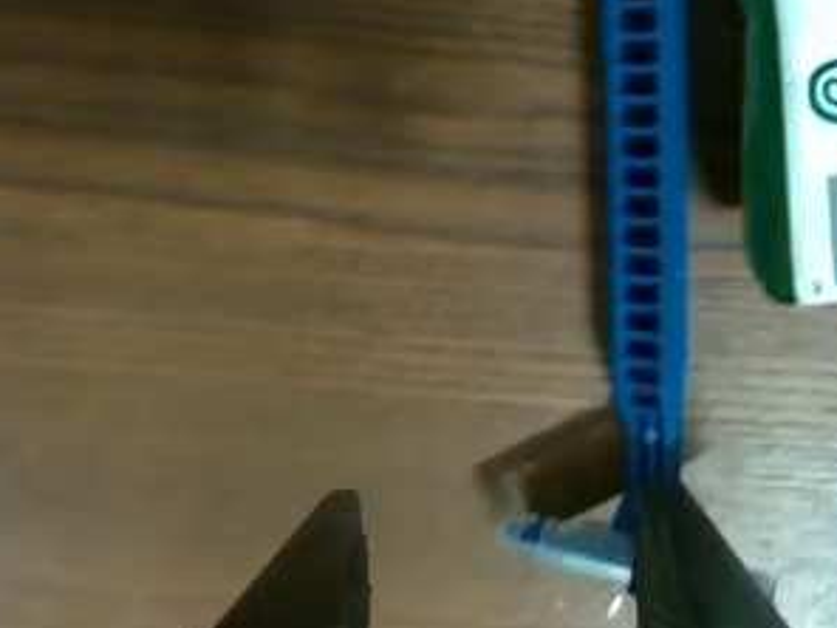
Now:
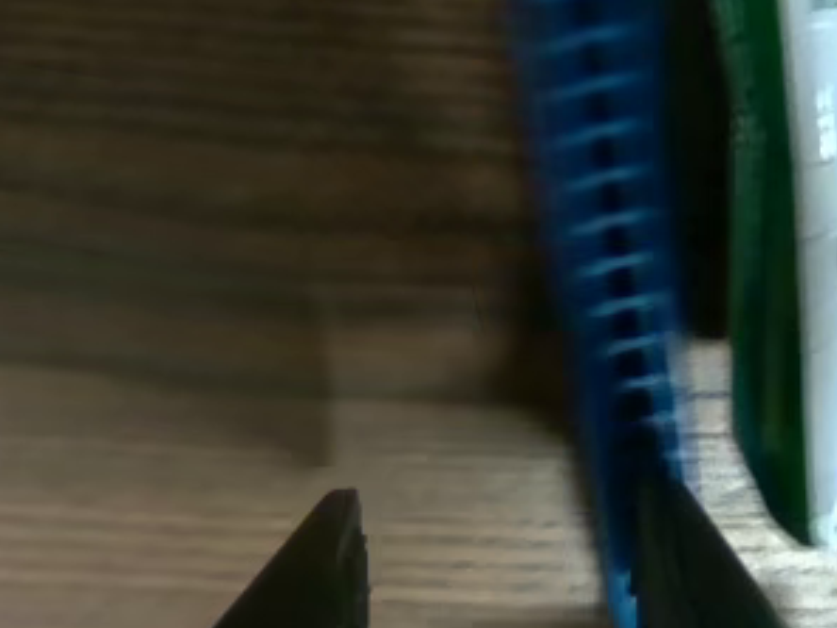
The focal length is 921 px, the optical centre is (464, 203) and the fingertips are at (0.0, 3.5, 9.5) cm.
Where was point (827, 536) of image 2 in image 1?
[804, 293]
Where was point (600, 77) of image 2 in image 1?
out of view
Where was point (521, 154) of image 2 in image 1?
[595, 64]
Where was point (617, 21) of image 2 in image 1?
out of view
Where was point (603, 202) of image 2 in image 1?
[642, 87]
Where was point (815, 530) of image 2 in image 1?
[797, 288]
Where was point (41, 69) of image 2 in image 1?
[279, 0]
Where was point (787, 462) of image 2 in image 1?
[777, 242]
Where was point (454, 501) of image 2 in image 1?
[546, 325]
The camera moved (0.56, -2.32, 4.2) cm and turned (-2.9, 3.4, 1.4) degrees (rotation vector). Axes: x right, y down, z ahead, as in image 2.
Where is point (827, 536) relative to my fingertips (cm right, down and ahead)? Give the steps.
Match in image 1: (804, 293)
Lens distortion: small
Without the rotation = (804, 293) rotated by (2.9, -3.4, -1.4) degrees = (744, 237)
Disparity in y = 237 - 536 = -299 px
Pixels from centre = 237 - 203 = 34 px
Depth = (focal length * move down - pixels from centre * move ahead) / disparity = (921 * (-2.32) - 34 * 4.2) / (-299) = (-2136.72 - 142.8) / (-299) = -2279.52 / (-299) = 7.6 cm
Right of the camera = (x - centre x) * depth / focal length = (827 - 464) * 7.6 / 921 = 3.0 cm
Down from the camera = (y - centre y) * depth / focal length = (536 - 203) * 7.6 / 921 = 2.7 cm
From the fingertips = (right, down, depth) - fingertips = (3.0, 2.7, 7.6) - (0.0, 3.5, 9.5) = (3.0, -0.8, -1.9) cm
Would the fingertips close on that exact spot? maybe
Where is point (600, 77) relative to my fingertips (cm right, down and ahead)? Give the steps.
Match in image 1: out of view, so can't triangulate
Estimated depth ≈ 9.1 cm
Right of the camera = (x - centre x) * depth / focal length = (600 - 464) * 9.1 / 921 = 1.3 cm
Down from the camera = (y - centre y) * depth / focal length = (77 - 203) * 9.1 / 921 = -1.2 cm
From the fingertips = (right, down, depth) - fingertips = (1.3, -1.2, 9.1) - (0.0, 3.5, 9.5) = (1.3, -4.7, -0.4) cm
Would the fingertips close on that exact spot? no
